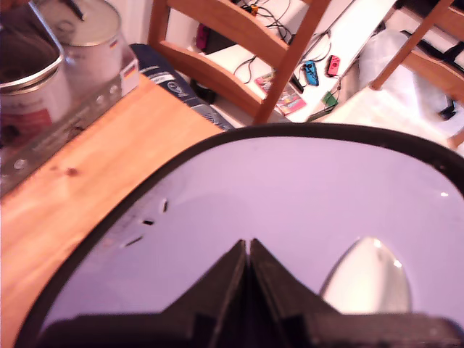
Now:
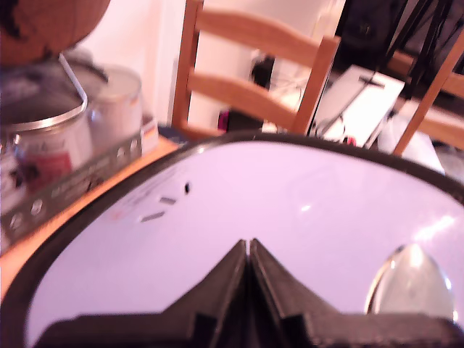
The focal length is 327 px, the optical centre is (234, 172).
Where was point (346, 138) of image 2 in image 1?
[331, 56]
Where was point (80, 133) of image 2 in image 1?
[58, 86]
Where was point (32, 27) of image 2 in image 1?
out of view
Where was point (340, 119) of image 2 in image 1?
[327, 35]
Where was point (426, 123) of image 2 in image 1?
[412, 57]
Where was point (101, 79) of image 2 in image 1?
[75, 15]
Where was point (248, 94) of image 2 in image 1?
[235, 18]
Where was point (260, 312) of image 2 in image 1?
on the gripper
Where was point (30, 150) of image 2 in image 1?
[7, 111]
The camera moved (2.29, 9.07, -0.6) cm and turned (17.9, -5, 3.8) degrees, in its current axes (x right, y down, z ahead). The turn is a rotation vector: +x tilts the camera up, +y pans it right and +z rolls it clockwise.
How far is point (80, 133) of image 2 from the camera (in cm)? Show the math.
In image 1: (58, 86)
Lens distortion: small
Corrected for the turn = (58, 86) rotated by (-17.9, 5, -3.8) degrees = (96, 201)
Parallax in y = 201 − 133 = 68 px
Pixels from centre = 201 − 172 = 29 px
Depth = (focal length × move down − pixels from centre × move ahead) ÷ parallax = (327 × 9.07 − 29 × (-0.6)) ÷ 68 = (2965.89 − (-17.4)) ÷ 68 = 2983.29 ÷ 68 = 43.9 cm
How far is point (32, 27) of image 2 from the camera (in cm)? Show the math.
In image 1: out of view, so can't triangulate
Depth ≈ 32.4 cm
